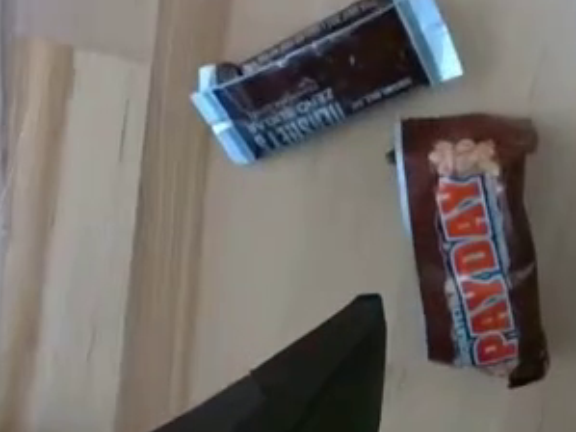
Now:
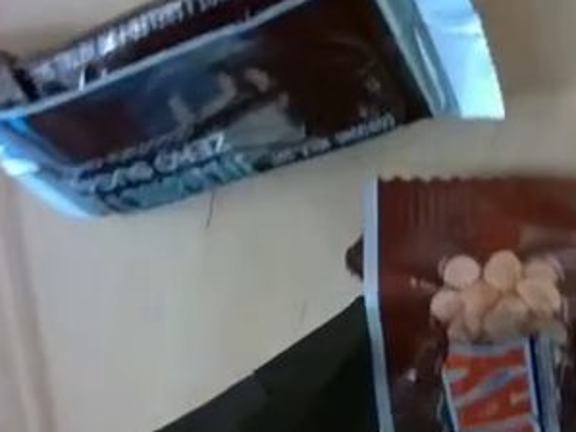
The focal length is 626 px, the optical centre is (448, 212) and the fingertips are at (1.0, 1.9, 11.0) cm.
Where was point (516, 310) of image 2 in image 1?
[472, 158]
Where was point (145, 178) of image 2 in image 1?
[290, 118]
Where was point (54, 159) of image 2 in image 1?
[246, 108]
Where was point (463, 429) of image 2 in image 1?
[450, 237]
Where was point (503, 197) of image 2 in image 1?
[465, 117]
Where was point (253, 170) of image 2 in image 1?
[343, 113]
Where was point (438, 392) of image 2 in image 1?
[435, 210]
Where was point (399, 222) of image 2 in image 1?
[411, 134]
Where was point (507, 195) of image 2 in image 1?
[467, 117]
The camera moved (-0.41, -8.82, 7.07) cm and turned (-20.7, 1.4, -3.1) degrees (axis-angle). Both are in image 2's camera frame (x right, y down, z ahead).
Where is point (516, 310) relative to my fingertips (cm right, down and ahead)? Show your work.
Match in image 1: (472, 158)
Lens distortion: small
Without the rotation = (472, 158) rotated by (20.7, -1.4, 3.1) degrees = (468, -87)
Shift in y = -87 − 310 = -397 px
Pixels from centre = -87 − 212 = -299 px
Depth = (focal length × move down − pixels from centre × move ahead) ÷ shift = (626 × (-8.82) − (-299) × 7.07) ÷ (-397) = (-5521.32 − (-2113.93)) ÷ (-397) = -3407.39 ÷ (-397) = 8.6 cm
Right of the camera = (x − centre x) × depth ÷ focal length = (516 − 448) × 8.6 ÷ 626 = 0.9 cm
Down from the camera = (y − centre y) × depth ÷ focal length = (310 − 212) × 8.6 ÷ 626 = 1.3 cm
Offset = (right, down, depth) − fingertips = (0.9, 1.3, 8.6) − (1.0, 1.9, 11.0) = (-0.1, -0.6, -2.4) cm
If I closed now, would that point be between the fingertips? maybe
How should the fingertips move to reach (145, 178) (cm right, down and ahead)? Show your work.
Match in image 1: (290, 118)
Lens distortion: small
Without the rotation = (290, 118) rotated by (20.7, -1.4, 3.1) degrees = (263, -151)
Shift in y = -151 − 178 = -329 px
Pixels from centre = -151 − 212 = -363 px
Depth = (focal length × move down − pixels from centre × move ahead) ÷ shift = (626 × (-8.82) − (-363) × 7.07) ÷ (-329) = (-5521.32 − (-2566.41)) ÷ (-329) = -2954.91 ÷ (-329) = 9.0 cm
Right of the camera = (x − centre x) × depth ÷ focal length = (145 − 448) × 9.0 ÷ 626 = -4.4 cm
Down from the camera = (y − centre y) × depth ÷ focal length = (178 − 212) × 9.0 ÷ 626 = -0.5 cm
Offset = (right, down, depth) − fingertips = (-4.4, -0.5, 9.0) − (1.0, 1.9, 11.0) = (-5.4, -2.4, -2.0) cm
If I closed now, would that point be between the fingertips? no
